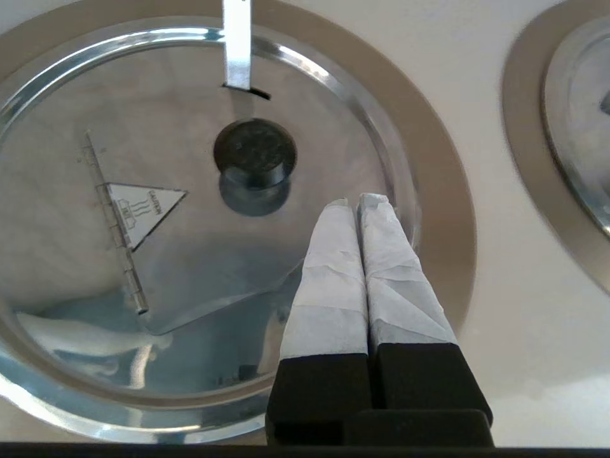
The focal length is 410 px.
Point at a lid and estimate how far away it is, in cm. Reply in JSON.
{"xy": [143, 180], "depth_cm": 23.1}
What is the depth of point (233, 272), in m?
0.219
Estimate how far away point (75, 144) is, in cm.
23.3
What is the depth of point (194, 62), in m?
0.266
